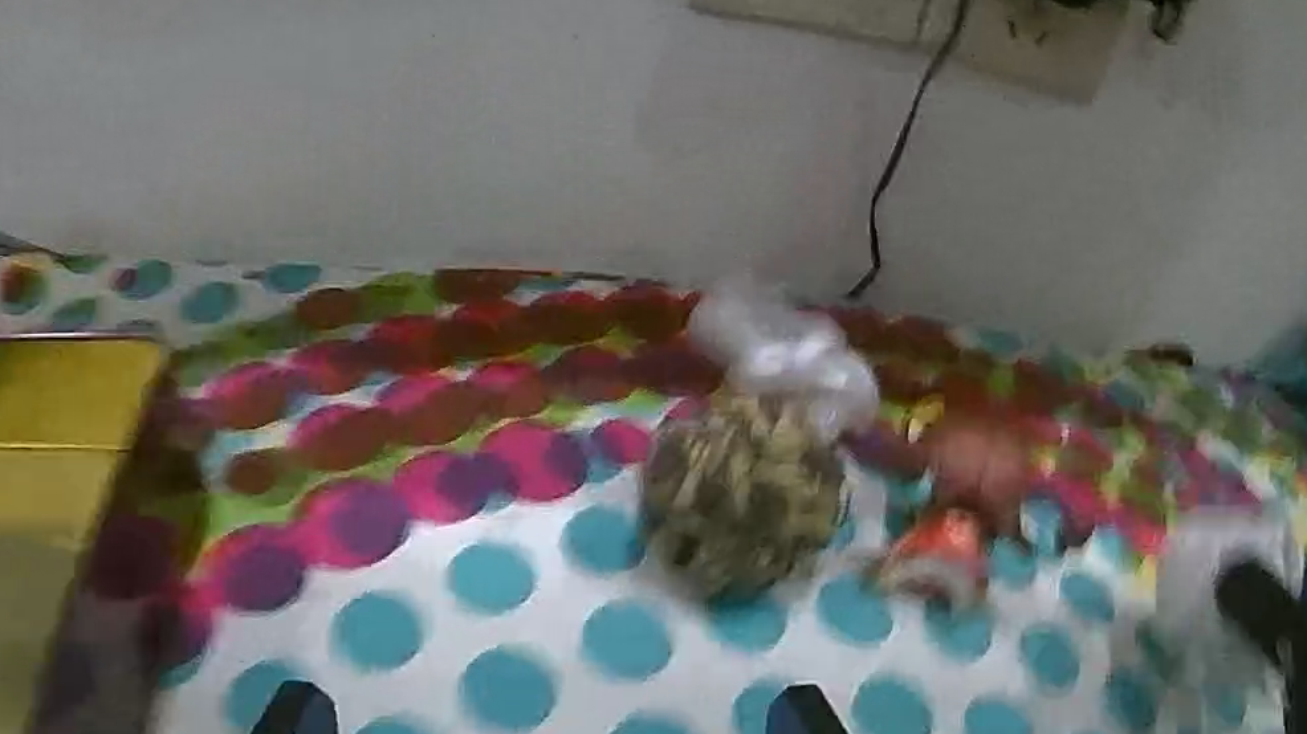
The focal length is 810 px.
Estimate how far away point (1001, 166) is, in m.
0.273
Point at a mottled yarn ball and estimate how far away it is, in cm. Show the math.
Pixel: (742, 489)
Edges: (642, 495), (843, 495)
Apparent span = 843 - 642 = 201 px
Actual span ≈ 5.2 cm
Depth = focal length · actual span / apparent span = 810 · 5.2 / 201 = 21.0 cm
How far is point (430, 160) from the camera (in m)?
0.287
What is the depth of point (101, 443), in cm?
22.7
